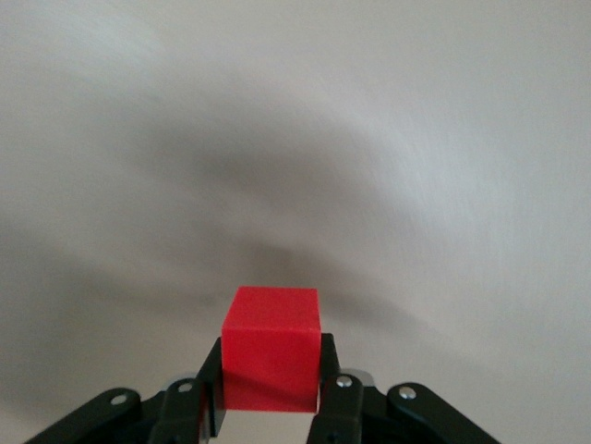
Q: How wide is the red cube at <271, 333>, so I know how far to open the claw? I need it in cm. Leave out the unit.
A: 3.5
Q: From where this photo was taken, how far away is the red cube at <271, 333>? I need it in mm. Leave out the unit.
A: 125
